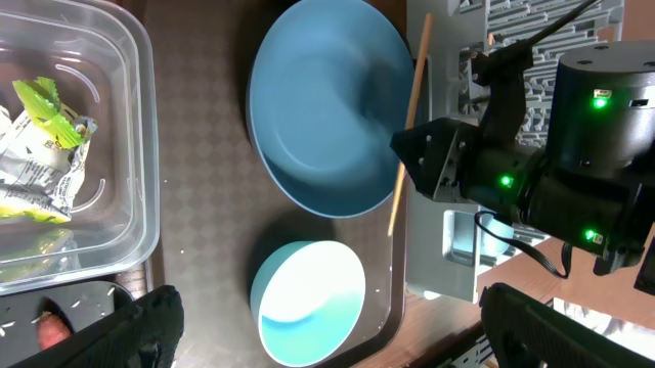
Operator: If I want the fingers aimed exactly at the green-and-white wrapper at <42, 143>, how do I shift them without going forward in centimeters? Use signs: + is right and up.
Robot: [-18, 0]
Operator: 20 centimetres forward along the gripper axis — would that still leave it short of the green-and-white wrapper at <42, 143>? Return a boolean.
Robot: False
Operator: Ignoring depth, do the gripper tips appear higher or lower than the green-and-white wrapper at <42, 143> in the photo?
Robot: Lower
